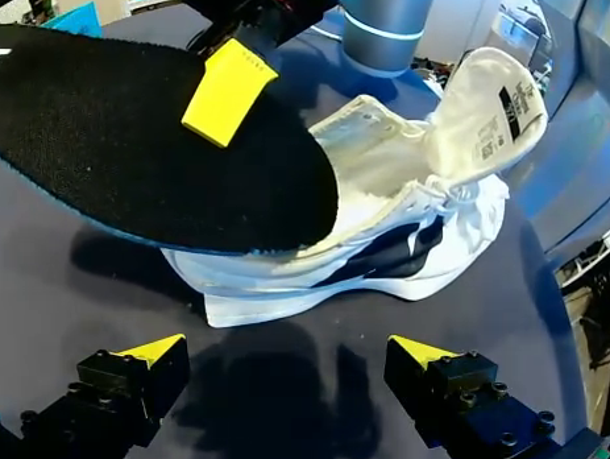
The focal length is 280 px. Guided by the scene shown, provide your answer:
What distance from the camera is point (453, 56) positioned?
2.017m

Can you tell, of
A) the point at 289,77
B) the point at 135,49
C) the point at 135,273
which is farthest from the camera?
the point at 289,77

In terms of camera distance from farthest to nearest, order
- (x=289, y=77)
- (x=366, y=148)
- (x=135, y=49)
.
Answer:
(x=289, y=77), (x=366, y=148), (x=135, y=49)

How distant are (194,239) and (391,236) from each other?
0.108 m

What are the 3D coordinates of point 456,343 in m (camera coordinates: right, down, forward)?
(0.128, 0.094, 0.195)

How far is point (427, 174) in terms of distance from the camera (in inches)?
7.16

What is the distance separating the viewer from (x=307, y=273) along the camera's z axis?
0.462 ft

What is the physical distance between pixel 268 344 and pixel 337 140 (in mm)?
143

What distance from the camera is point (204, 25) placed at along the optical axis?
19.09 inches

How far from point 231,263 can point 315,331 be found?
3.73 inches

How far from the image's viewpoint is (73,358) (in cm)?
14.7

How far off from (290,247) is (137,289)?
150 millimetres

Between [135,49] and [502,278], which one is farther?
[502,278]

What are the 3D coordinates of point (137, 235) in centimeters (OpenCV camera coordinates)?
(-4.7, 0.2, 6.9)

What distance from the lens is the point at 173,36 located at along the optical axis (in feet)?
1.474

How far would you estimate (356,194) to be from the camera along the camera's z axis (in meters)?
0.217

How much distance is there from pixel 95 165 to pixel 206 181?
0.130 feet

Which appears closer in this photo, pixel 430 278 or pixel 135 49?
pixel 135 49

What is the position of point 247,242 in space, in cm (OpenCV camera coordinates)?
(-2.1, 0.5, 9.9)

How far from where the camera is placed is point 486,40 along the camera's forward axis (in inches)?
70.11

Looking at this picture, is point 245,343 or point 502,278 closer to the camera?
point 245,343

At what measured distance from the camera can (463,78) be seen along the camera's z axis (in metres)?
0.124

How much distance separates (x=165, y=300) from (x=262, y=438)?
124 mm
